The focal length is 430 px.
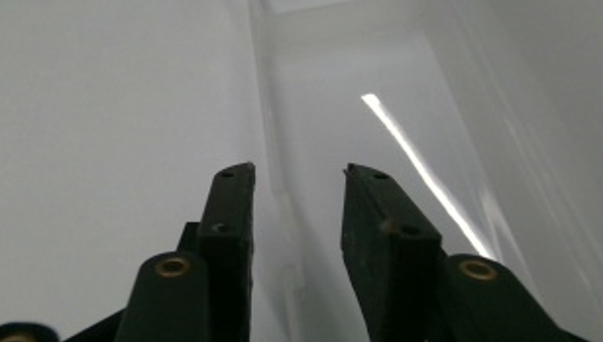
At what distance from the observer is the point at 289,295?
0.128 meters

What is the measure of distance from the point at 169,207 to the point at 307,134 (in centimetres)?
5.6

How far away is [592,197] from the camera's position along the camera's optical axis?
141 mm

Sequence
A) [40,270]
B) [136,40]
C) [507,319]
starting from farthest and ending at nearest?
[136,40]
[40,270]
[507,319]

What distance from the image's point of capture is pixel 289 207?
143mm

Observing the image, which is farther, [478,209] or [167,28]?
[167,28]

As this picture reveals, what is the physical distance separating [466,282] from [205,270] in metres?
0.041

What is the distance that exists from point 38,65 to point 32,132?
39 millimetres

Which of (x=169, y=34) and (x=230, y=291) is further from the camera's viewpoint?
(x=169, y=34)

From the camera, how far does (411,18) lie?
182 mm

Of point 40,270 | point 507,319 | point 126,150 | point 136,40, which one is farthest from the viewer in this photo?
point 136,40

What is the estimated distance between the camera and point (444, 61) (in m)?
0.170

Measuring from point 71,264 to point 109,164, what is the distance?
0.039m

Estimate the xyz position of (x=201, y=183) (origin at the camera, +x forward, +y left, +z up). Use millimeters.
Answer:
(149, 36, -5)

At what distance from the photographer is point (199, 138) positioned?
158 millimetres

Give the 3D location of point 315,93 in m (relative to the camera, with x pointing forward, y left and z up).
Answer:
(0.166, -0.005, 0.030)

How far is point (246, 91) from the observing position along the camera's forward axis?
168 mm

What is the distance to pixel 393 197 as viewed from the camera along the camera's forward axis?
0.282ft

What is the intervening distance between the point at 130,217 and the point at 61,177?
0.035 m

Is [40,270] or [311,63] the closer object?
[40,270]

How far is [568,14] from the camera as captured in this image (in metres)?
0.179

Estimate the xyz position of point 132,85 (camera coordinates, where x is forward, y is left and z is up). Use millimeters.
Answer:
(173, 71, 36)

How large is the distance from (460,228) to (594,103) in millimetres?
69
